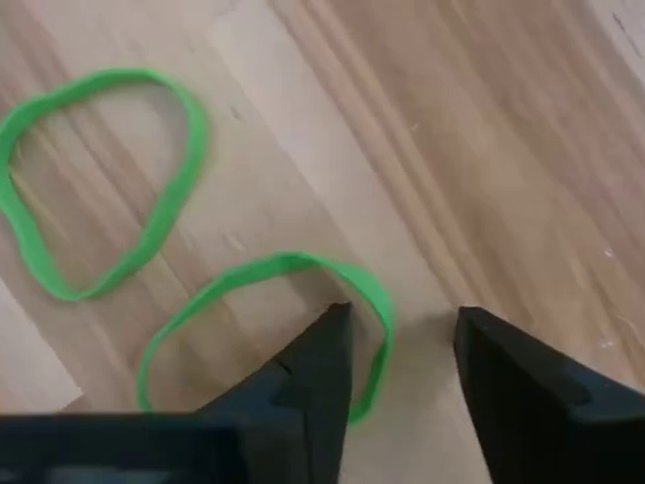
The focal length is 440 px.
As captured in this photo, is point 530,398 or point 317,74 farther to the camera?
point 317,74

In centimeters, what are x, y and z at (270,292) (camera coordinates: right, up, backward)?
(-1.2, -1.2, -10.4)

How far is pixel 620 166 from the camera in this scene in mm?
84

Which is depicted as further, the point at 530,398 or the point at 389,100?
the point at 389,100

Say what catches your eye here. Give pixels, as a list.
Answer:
- green band [268,330]

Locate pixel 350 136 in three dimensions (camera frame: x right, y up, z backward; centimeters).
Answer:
(0.6, 2.3, -9.5)

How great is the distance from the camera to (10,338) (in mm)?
121

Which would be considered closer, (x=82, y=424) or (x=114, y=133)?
(x=82, y=424)

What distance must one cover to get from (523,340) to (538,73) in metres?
0.054

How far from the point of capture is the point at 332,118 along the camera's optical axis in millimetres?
95

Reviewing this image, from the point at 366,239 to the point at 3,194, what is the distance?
89 mm

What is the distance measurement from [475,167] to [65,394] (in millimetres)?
118

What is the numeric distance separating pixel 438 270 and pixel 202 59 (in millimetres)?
70

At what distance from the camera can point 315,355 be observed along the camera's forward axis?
7.6 cm

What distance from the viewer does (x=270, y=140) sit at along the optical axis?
0.099m

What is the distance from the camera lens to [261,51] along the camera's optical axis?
9.7 centimetres

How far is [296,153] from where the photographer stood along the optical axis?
9.8cm

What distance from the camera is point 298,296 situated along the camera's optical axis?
10.3 centimetres
